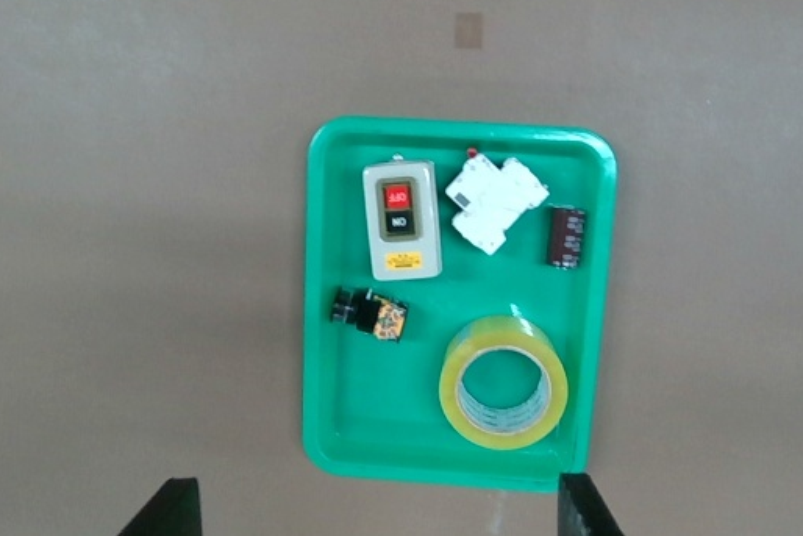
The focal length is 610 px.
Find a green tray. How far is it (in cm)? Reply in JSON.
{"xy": [331, 346], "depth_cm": 56.8}
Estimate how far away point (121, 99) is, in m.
0.551
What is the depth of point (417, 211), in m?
0.500
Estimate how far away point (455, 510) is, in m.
0.601
